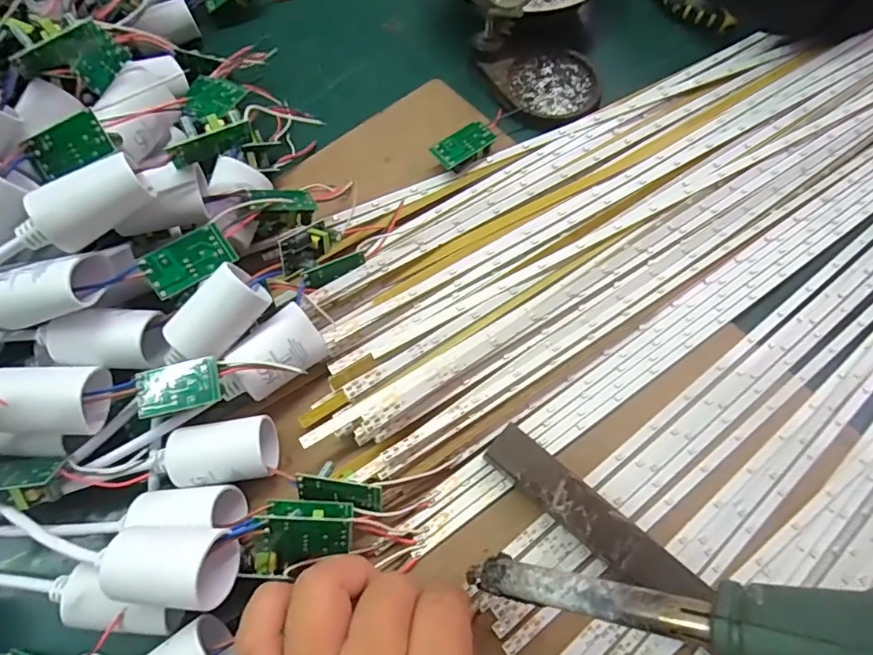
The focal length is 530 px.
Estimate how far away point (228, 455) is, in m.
0.234
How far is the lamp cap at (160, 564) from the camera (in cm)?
21.2
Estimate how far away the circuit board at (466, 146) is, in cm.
32.8
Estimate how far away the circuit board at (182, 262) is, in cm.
24.3
